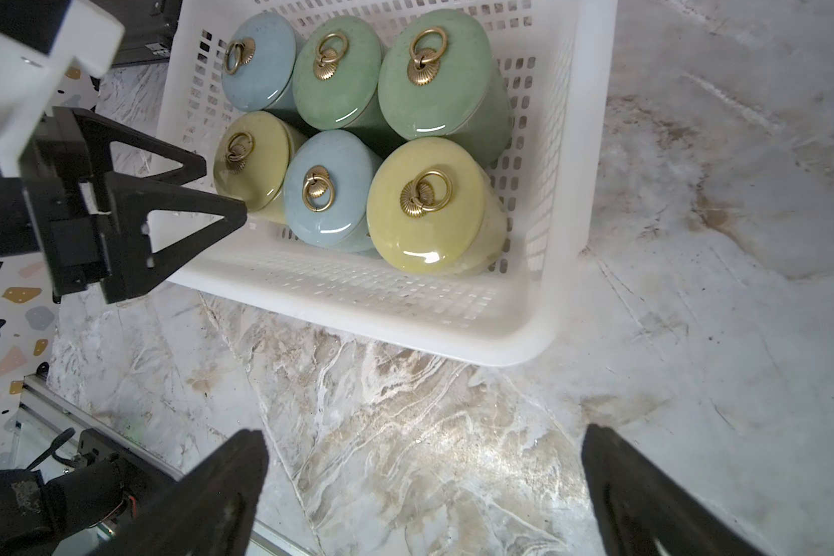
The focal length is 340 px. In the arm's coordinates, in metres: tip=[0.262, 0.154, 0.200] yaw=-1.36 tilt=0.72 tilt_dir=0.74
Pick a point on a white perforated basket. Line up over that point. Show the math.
White perforated basket: pixel (542, 0)
Spot straight below the gripper: (524, 358)
Offset right in the image: about 0.025 m
Offset up in the image: about 0.242 m
Image right, in the arm's axes = (cos(yaw), sin(yaw)) = (cos(-1.36), sin(-1.36)) = (0.209, -0.978)
Image up, in the arm's axes = (-sin(yaw), cos(yaw)) = (0.978, 0.209)
Move = offset right * image right + offset up * image up = 0.025 * (0.209, -0.978) + 0.242 * (0.978, 0.209) = (0.242, 0.026) m
Goal = tip + move = (0.262, 0.154) + (0.242, 0.026) = (0.504, 0.180) m
Length of the move = sqrt(0.242^2 + 0.026^2) = 0.243 m
Lined up to begin with (within 0.02 m)? 0.243 >= 0.02, so no
